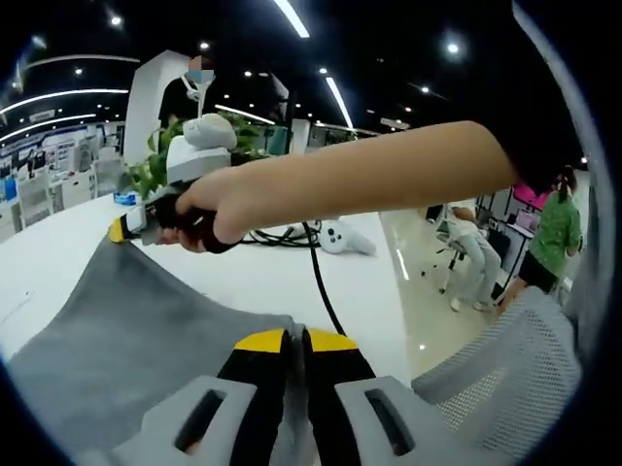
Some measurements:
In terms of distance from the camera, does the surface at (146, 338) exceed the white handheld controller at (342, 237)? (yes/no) no
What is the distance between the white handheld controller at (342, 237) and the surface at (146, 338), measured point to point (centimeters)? 41.5 cm
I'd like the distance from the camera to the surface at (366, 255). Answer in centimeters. 47.9 cm
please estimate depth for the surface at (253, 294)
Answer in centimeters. 29.5 cm
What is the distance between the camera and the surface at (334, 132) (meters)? 5.192 m
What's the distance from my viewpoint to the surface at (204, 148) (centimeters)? 17.3 cm
